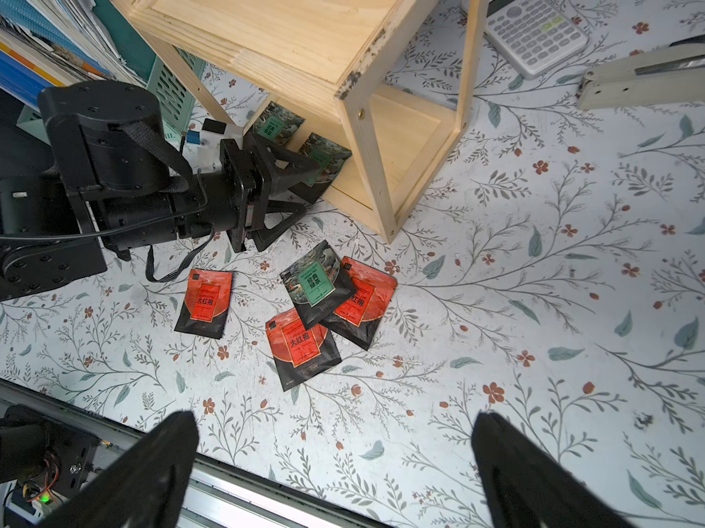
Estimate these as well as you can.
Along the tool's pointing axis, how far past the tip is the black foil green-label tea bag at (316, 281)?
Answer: Around 0.275 m to go.
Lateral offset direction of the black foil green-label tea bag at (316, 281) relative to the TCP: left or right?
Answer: Pretty sure it's left.
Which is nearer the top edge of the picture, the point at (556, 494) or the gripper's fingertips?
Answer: The gripper's fingertips are closer to the top edge than the point at (556, 494).
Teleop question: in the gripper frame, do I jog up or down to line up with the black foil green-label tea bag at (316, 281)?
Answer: You'd move down.
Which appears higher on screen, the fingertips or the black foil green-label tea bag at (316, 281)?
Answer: The black foil green-label tea bag at (316, 281) is higher in the photo.
